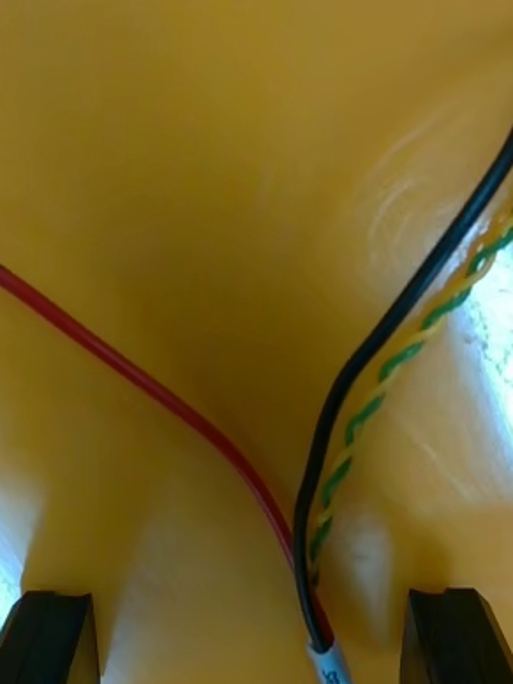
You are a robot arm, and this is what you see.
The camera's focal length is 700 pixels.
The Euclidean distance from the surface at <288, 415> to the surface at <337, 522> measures 19 mm.
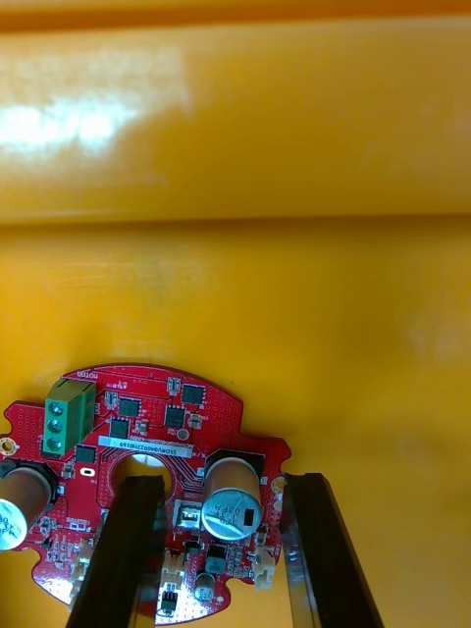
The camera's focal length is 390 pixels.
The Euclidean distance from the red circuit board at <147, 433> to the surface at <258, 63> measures 103 mm.
